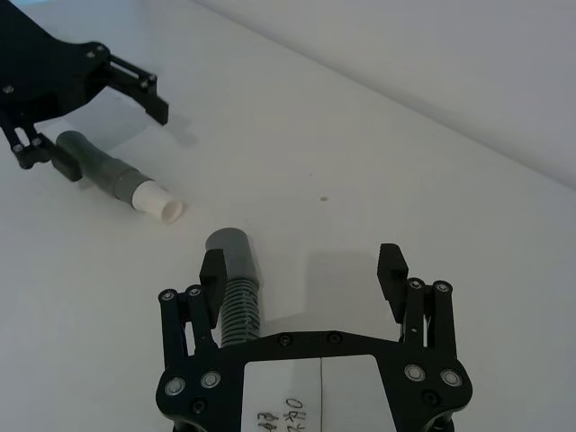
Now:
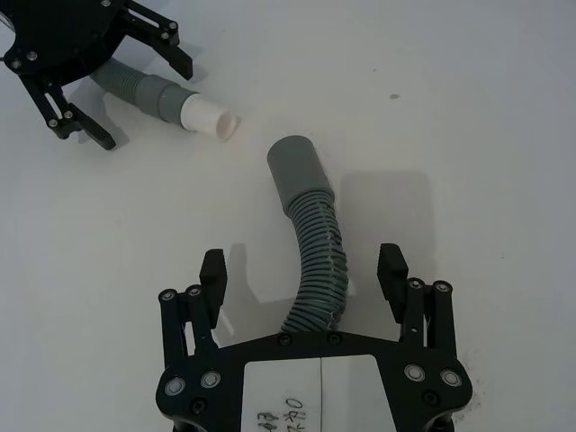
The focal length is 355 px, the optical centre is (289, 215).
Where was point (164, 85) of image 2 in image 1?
[123, 170]
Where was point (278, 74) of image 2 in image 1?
[227, 170]
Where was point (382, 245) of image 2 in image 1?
on the gripper
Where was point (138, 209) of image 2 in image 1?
[75, 277]
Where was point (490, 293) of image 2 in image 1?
hidden
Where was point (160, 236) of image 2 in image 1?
[91, 305]
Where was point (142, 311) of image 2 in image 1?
[56, 381]
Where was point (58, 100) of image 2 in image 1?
moved
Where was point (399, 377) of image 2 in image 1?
on the gripper
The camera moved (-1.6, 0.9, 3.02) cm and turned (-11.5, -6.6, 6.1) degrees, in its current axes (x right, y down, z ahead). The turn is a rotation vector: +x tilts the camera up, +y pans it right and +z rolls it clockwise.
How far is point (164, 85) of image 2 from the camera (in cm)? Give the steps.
In image 1: (123, 170)
Lens distortion: small
Corrected for the turn = (123, 170) rotated by (11.5, 6.6, -6.1) degrees = (157, 115)
Shift in y = 115 - 85 = 30 px
Pixels from centre = 115 - 215 = -100 px
Depth = (focal length × move down - pixels from centre × move ahead) / shift = (355 × 0.9 - (-100) × 3.02) / 30 = (319.5 - (-302)) / 30 = 621.5 / 30 = 20.7 cm
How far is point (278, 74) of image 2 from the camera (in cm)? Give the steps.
In image 1: (227, 170)
Lens distortion: small
Corrected for the turn = (227, 170) rotated by (11.5, 6.6, -6.1) degrees = (258, 101)
Shift in y = 101 - 74 = 27 px
Pixels from centre = 101 - 215 = -114 px
Depth = (focal length × move down - pixels from centre × move ahead) / shift = (355 × 0.9 - (-114) × 3.02) / 27 = (319.5 - (-344.28)) / 27 = 663.78 / 27 = 24.6 cm
